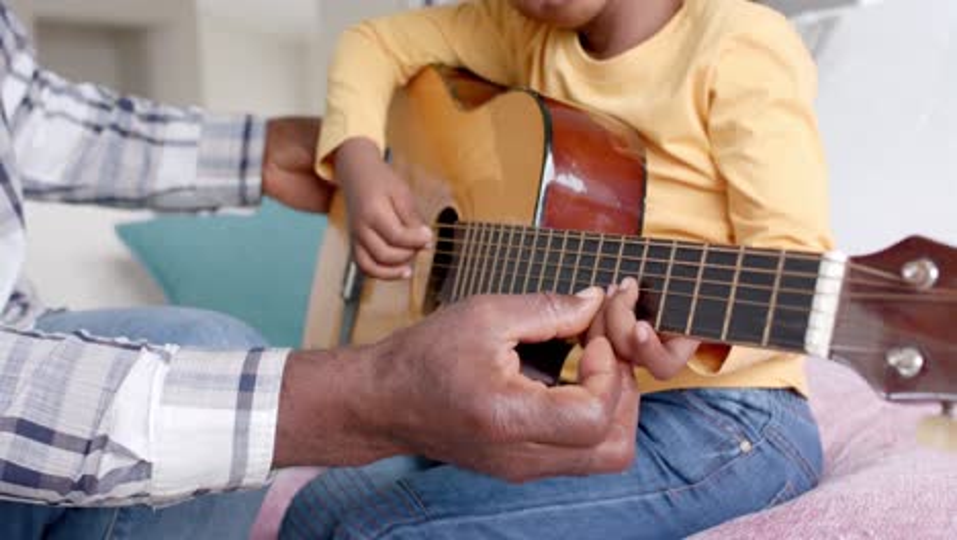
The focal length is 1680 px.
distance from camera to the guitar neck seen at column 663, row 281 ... 94.3 cm.
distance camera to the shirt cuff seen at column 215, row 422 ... 93.5 cm.
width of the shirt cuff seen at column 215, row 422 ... 9.5 cm.
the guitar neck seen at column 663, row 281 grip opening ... 4.5 cm.
